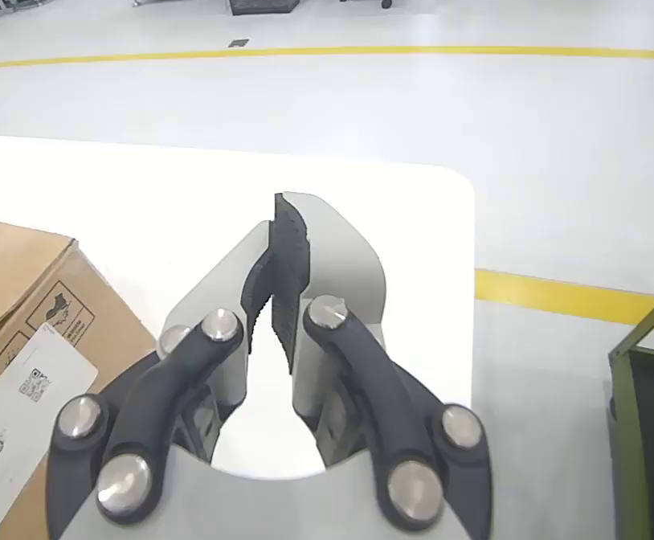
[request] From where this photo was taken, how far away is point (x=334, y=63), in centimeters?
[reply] Maybe 197.0cm.
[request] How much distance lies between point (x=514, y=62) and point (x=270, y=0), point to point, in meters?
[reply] Somewhere around 1.692m.
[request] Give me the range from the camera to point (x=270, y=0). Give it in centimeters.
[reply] It's about 244.6cm away.
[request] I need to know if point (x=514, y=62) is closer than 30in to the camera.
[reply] no
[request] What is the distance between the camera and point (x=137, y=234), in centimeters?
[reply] It's 46.3cm away.
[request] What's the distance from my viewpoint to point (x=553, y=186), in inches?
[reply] Estimated at 52.0in.
